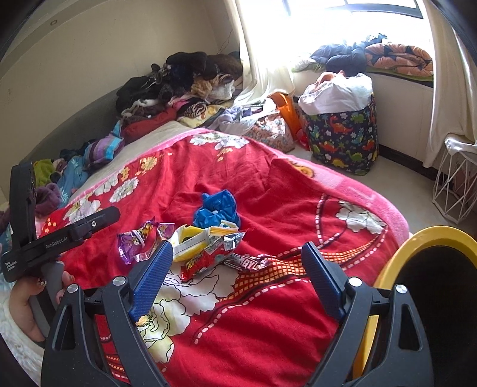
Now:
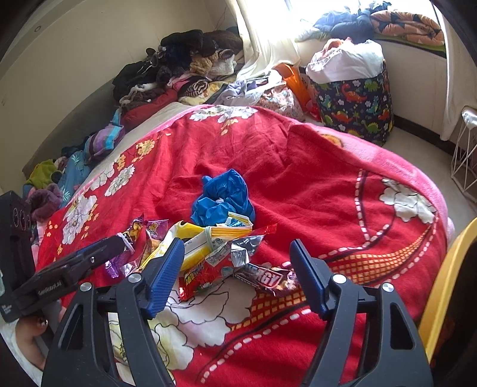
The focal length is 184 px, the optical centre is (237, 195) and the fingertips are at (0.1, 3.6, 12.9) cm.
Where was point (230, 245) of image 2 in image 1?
[223, 239]
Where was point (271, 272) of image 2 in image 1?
[249, 259]
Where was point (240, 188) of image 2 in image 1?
[231, 204]
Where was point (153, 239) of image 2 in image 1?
[162, 237]
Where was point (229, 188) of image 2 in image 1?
[223, 203]
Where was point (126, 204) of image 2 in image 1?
[134, 209]
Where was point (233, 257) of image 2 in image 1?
[226, 246]
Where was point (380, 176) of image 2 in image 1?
[337, 199]
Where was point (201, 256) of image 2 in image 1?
[200, 248]
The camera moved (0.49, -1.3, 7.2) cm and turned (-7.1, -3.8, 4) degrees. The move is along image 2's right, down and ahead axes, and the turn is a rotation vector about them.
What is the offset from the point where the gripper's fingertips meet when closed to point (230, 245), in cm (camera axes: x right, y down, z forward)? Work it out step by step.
Same point in image 1: (223, 239)
Lens distortion: small
Without the rotation = (223, 239) rotated by (7.1, 3.8, -4) degrees = (238, 216)
Parallax in y = 216 - 245 = -29 px
Pixels from centre = 216 - 195 = 21 px
Depth = (focal length * move down - pixels from centre * move ahead) / parallax = (184 * (-1.3) - 21 * 7.2) / (-29) = (-239.2 - 151.2) / (-29) = -390.4 / (-29) = 13.5 cm
Right of the camera: about -0.5 cm
Down from the camera: about 3.8 cm
From the fingertips = (right, down, depth) - fingertips = (-0.5, 3.8, 13.5) - (0.1, 3.6, 12.9) = (-0.6, 0.2, 0.6) cm
Between the fingers? yes
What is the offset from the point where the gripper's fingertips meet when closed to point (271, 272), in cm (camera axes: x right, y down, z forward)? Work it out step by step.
Same point in image 1: (249, 259)
Lens distortion: small
Without the rotation = (249, 259) rotated by (7.1, 3.8, -4) degrees = (264, 233)
Parallax in y = 233 - 272 = -39 px
Pixels from centre = 233 - 195 = 38 px
Depth = (focal length * move down - pixels from centre * move ahead) / parallax = (184 * (-1.3) - 38 * 7.2) / (-39) = (-239.2 - 273.6) / (-39) = -512.8 / (-39) = 13.1 cm
Right of the camera: about 2.6 cm
Down from the camera: about 6.0 cm
From the fingertips = (right, down, depth) - fingertips = (2.6, 6.0, 13.1) - (0.1, 3.6, 12.9) = (2.5, 2.4, 0.2) cm
Between the fingers? no
